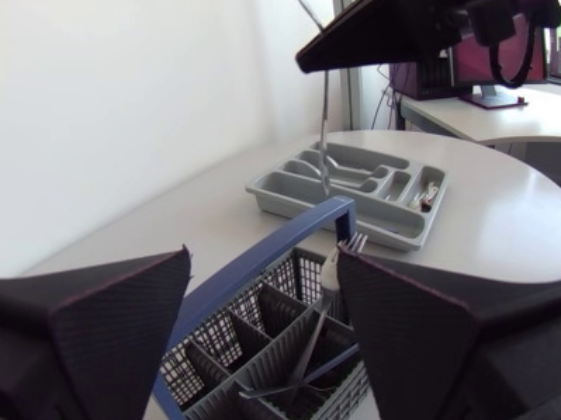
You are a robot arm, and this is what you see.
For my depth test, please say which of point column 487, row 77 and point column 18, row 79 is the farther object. point column 487, row 77
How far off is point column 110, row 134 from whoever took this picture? ~63.6 centimetres
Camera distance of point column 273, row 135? ~108.4 centimetres
